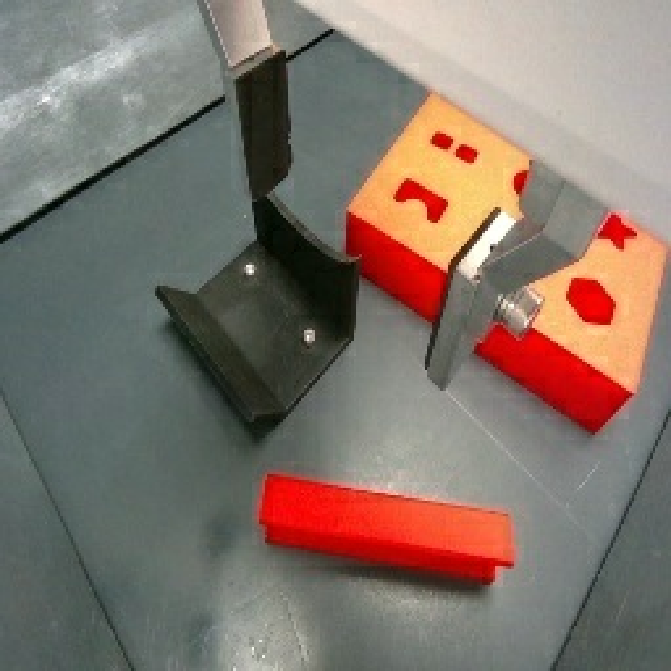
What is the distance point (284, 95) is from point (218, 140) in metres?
0.315

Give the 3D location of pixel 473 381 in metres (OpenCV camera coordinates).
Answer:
(0.116, 0.028, 0.326)

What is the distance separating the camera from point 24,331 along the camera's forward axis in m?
0.341

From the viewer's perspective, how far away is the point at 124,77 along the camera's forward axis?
1.408 feet

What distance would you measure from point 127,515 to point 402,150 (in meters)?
0.315

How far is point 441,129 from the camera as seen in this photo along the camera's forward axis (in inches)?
15.26

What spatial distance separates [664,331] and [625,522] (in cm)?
15.5

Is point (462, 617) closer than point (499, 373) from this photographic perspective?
Yes

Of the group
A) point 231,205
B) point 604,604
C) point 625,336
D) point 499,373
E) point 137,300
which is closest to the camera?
point 604,604

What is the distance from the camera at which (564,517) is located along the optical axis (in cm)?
28.1

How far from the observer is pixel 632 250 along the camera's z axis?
0.324 meters

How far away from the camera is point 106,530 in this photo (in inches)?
10.74

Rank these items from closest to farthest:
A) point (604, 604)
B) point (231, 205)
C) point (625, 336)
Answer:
point (604, 604), point (625, 336), point (231, 205)

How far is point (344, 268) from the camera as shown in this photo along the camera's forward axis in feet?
0.967

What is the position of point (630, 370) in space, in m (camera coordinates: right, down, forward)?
(0.205, 0.018, 0.275)

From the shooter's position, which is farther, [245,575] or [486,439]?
[486,439]

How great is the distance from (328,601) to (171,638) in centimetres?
9.7

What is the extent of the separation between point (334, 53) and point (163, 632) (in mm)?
519

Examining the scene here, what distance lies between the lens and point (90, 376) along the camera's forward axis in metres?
0.324

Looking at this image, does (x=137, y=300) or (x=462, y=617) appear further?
(x=137, y=300)

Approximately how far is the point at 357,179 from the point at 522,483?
26.9 centimetres

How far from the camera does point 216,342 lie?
0.314m

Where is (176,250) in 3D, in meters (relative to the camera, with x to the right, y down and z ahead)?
(-0.142, -0.060, 0.383)
